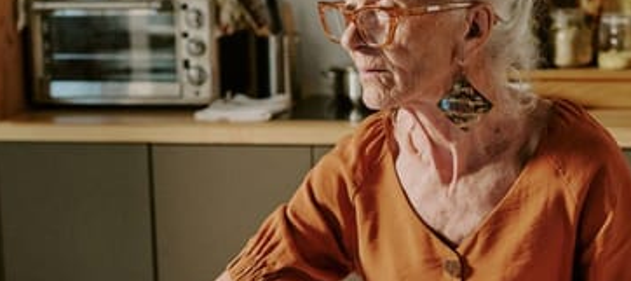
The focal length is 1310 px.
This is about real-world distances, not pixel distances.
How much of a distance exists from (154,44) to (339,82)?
18.4 inches

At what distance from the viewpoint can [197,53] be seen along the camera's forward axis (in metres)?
3.28

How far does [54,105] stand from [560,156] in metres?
2.00

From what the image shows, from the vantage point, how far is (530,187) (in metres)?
1.69

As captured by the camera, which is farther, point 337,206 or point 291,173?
point 291,173

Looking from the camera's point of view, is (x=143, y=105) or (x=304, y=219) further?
(x=143, y=105)

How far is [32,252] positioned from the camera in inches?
129

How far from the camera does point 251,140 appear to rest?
3.09 meters

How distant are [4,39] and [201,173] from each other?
0.61 m

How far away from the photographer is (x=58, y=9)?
335 cm

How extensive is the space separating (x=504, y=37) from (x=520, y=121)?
4.6 inches

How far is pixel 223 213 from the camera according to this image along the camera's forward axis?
3161 mm

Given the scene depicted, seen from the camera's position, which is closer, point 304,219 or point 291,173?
point 304,219

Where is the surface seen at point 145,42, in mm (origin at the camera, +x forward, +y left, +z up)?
(3316, 420, 241)

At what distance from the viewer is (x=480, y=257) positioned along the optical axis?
1.67 m

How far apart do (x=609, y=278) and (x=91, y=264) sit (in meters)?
1.88

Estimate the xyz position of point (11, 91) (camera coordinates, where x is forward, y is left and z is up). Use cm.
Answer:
(336, 76, 12)

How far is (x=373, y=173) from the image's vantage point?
1777 millimetres

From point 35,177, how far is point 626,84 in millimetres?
1461

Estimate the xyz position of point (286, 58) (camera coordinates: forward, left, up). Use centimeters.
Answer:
(336, 7, 21)

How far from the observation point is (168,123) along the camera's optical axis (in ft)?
10.4
